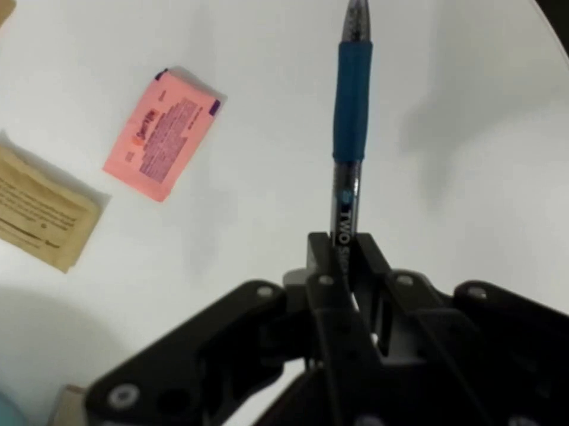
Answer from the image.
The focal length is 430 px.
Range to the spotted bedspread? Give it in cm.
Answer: No spotted bedspread in view
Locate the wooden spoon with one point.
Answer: Not in view
